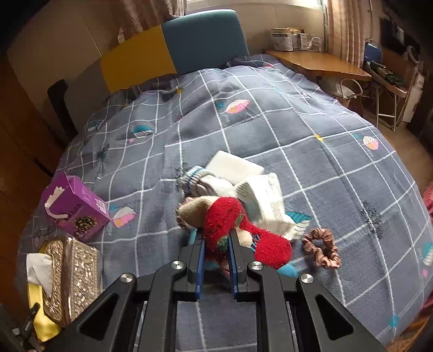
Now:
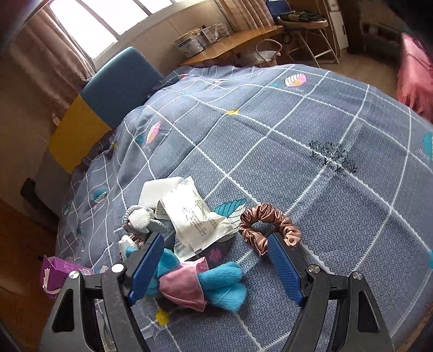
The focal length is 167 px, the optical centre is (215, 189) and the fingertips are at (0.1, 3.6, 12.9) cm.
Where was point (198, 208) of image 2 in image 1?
[281, 208]
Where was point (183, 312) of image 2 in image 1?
[227, 290]
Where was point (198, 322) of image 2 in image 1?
[235, 302]
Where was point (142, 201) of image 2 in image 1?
[212, 168]
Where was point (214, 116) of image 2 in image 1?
[304, 131]
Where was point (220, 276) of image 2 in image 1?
[287, 272]
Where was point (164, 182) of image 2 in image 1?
[243, 162]
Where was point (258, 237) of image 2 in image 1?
[319, 252]
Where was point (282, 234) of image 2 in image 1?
[328, 256]
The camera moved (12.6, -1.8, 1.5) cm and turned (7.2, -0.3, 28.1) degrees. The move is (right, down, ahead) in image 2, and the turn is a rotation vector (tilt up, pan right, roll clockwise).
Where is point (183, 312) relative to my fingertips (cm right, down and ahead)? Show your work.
Match in image 1: (227, 290)
Lens distortion: too large to triangulate
Depth by eye ≈ 17.3 cm
Right of the camera ≈ -4.2 cm
Down from the camera ≈ 16.4 cm
From the fingertips = (right, down, depth) - fingertips = (-4.2, 16.4, 17.3) - (0.1, 3.6, 12.9) = (-4.3, 12.8, 4.4) cm
Between the fingers? no
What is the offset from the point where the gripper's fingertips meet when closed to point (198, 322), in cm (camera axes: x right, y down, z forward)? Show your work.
Match in image 1: (235, 302)
Lens distortion: too large to triangulate
Depth by eye ≈ 15.8 cm
Right of the camera ≈ -2.2 cm
Down from the camera ≈ 16.8 cm
From the fingertips = (right, down, depth) - fingertips = (-2.2, 16.8, 15.8) - (0.1, 3.6, 12.9) = (-2.3, 13.2, 2.9) cm
Between the fingers? no
